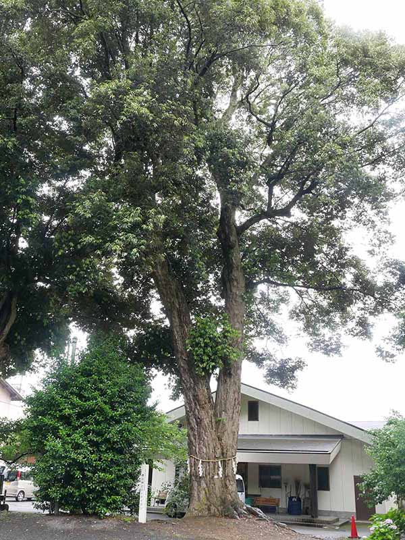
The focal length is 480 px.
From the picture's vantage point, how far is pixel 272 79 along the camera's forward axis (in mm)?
13078

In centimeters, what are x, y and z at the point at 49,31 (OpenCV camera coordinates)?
(-389, -608, 1230)

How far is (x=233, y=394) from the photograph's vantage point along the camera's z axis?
11.6 metres

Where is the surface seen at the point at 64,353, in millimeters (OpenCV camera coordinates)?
(-3562, 2151, 12461)

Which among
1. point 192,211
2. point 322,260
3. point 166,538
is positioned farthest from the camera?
point 322,260

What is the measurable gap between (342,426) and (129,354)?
833 cm

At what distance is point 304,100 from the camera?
1216 cm

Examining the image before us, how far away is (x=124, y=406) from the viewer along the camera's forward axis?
34.3ft

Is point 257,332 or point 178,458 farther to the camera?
point 257,332

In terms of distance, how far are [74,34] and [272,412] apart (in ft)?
50.3

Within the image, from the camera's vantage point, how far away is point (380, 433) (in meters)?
11.1

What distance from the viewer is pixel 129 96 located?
985cm

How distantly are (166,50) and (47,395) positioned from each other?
27.3 ft

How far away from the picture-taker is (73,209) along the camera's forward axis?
10.9 meters

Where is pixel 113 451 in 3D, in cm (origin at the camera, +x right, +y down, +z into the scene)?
(-183, 374, 995)

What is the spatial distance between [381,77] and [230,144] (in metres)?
4.72

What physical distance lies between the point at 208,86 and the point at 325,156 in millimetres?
3973

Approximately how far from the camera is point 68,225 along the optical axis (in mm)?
12297

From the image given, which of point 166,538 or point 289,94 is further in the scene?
point 289,94

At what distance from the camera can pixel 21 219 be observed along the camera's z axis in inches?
416

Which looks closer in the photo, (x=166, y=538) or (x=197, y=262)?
(x=166, y=538)

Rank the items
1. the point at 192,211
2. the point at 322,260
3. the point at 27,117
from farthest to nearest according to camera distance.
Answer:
the point at 322,260 > the point at 192,211 > the point at 27,117

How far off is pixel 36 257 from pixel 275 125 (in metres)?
7.38
